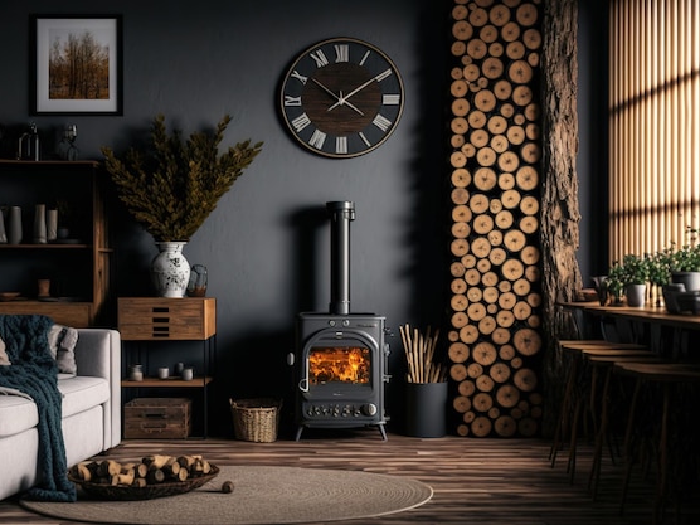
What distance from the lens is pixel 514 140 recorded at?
5916mm

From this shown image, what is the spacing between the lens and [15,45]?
6070 millimetres

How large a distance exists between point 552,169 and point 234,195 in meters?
2.05

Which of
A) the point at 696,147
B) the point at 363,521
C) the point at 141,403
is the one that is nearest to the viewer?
the point at 363,521

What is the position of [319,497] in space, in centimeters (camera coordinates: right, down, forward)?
(-13, 103, 408)

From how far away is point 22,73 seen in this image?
6.07 metres

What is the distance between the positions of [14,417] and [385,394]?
109 inches

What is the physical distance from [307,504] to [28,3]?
3.94m

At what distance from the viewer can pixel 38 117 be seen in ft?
19.9

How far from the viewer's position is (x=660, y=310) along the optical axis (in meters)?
4.52

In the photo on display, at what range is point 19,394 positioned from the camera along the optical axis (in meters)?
4.08

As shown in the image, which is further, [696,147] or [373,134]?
[373,134]

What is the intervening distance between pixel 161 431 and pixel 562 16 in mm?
3595

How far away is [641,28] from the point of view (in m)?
5.54

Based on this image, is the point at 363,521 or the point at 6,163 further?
the point at 6,163

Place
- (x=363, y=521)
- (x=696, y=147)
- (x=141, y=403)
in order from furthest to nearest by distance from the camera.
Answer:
(x=141, y=403), (x=696, y=147), (x=363, y=521)

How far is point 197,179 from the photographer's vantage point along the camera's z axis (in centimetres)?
573

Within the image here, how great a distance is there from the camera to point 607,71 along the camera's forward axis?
6129 mm

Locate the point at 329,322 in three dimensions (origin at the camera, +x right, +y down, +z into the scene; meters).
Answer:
(-0.12, 0.36, 5.57)

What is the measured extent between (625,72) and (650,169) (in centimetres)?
72

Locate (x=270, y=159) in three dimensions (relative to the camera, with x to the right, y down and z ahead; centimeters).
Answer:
(-53, -68, 614)

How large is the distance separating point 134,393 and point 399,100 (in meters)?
2.58
